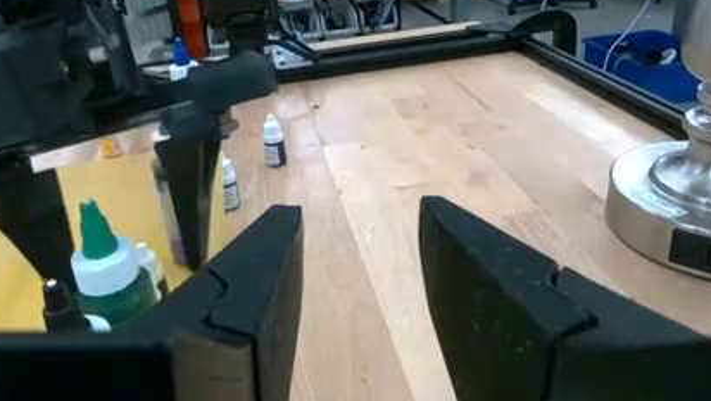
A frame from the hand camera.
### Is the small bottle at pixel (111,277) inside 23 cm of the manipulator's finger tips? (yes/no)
yes

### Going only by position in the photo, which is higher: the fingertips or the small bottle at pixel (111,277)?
the fingertips

